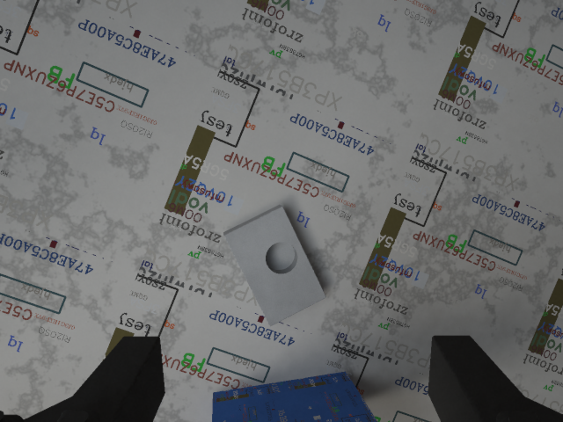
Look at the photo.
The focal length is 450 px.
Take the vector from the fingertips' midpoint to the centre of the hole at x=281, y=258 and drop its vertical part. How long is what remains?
0.040 metres
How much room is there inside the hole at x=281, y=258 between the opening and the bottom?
0.015 metres
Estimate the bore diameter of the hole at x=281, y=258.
0.027 metres
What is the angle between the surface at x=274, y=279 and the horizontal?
0°
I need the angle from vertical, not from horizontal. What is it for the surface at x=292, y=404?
0°
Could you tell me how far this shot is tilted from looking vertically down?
9°
